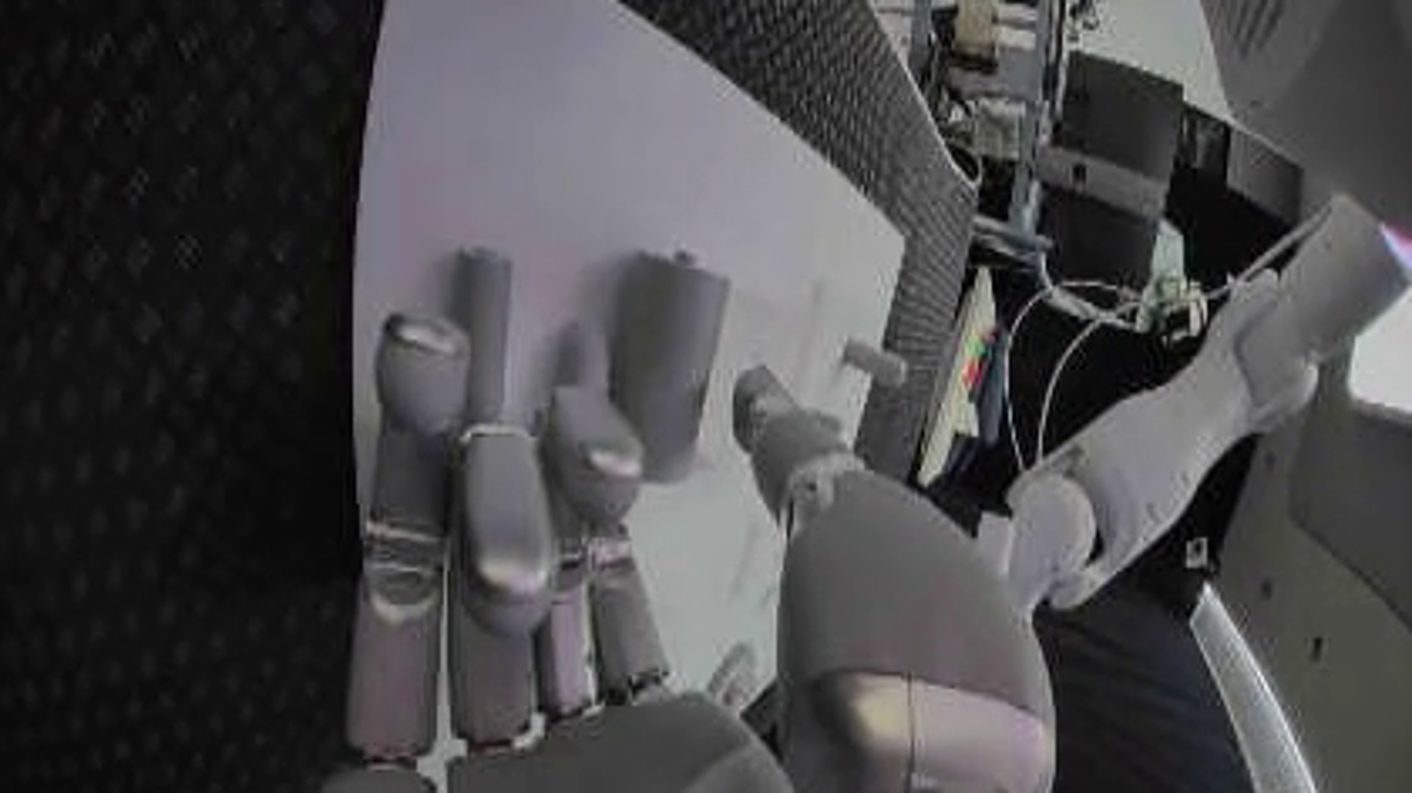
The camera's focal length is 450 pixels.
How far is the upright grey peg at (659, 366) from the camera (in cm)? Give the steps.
Physical size ~ 3.5 cm
Opposite edges: (611, 358), (711, 375)
Apparent size = sqrt((711 - 611)**2 + (375 - 358)**2) = 101 px
Distance from the camera = focal length * physical size / apparent size = 450 * 3.5 / 101 = 15.6 cm
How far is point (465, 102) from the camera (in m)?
0.095
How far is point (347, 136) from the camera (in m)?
0.081
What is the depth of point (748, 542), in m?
0.285
